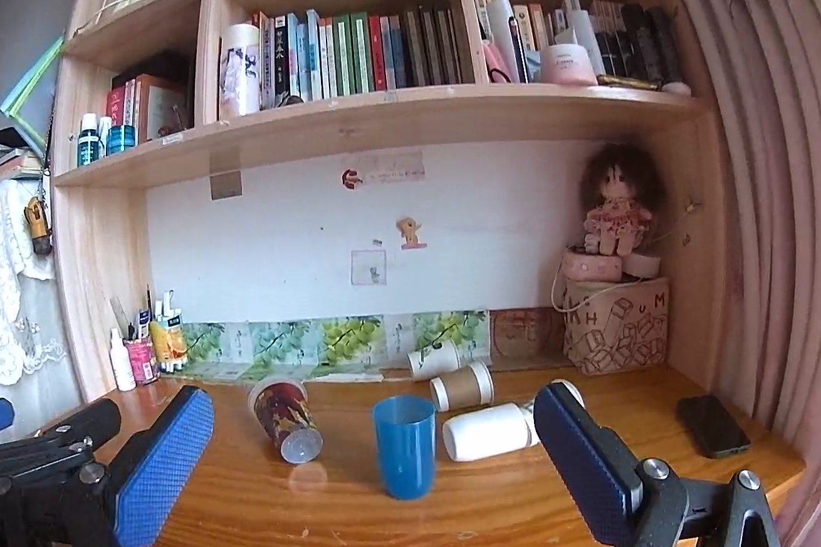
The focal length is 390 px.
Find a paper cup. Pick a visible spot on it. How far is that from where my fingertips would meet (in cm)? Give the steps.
Where the fingertips would meet: pixel (378, 381), depth ≈ 12.9 cm
Paper cup: pixel (434, 359), depth ≈ 66.7 cm
Ahead = object depth - fingertip depth = 66.7 - 12.9 = 53.8 cm
Right of the fingertips ≈ 10.3 cm
Down from the fingertips ≈ 11.4 cm
Straight-line distance = sqrt(ahead^2 + right^2 + down^2) = sqrt(53.8^2 + 10.3^2 + 11.4^2) = 56.0 cm
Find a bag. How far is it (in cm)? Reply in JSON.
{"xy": [617, 331], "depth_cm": 58.0}
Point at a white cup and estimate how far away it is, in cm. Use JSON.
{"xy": [485, 433], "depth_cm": 40.6}
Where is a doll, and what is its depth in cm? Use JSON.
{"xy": [620, 208], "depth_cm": 59.4}
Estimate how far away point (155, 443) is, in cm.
7.8
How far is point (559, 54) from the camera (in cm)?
39.6
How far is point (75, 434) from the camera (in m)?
0.100
